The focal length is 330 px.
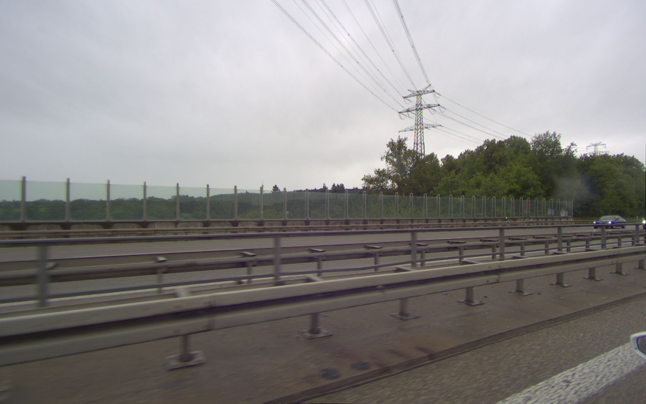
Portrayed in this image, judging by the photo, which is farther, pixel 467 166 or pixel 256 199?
pixel 467 166

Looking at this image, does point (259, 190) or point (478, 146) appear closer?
point (259, 190)

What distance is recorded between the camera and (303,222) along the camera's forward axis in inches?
1086

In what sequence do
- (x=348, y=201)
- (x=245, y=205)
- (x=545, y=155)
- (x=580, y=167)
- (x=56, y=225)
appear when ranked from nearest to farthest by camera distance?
(x=56, y=225) → (x=245, y=205) → (x=348, y=201) → (x=545, y=155) → (x=580, y=167)

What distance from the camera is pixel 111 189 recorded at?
68.4ft

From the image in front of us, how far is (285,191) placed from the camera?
2696 centimetres

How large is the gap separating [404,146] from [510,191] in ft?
69.6

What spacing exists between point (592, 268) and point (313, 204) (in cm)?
2166

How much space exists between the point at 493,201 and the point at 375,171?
24.3 meters

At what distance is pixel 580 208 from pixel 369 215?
49411 millimetres

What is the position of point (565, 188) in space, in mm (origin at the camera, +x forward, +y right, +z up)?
(52093, 37733, 2499)

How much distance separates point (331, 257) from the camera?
665cm

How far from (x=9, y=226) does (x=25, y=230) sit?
153 centimetres

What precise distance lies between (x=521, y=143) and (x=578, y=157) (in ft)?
49.0

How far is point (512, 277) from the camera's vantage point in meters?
5.42

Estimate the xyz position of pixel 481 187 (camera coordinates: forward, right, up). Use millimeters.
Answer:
(49066, 23142, 2473)

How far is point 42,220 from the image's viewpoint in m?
19.1

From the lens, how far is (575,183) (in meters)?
52.4

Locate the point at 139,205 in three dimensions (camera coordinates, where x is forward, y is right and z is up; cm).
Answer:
(2158, -1213, -9)

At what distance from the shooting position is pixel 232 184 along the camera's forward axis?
24825 mm

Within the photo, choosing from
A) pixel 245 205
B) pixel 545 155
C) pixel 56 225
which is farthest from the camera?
pixel 545 155

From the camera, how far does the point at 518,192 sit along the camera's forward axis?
169 ft

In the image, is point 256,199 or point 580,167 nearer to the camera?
point 256,199
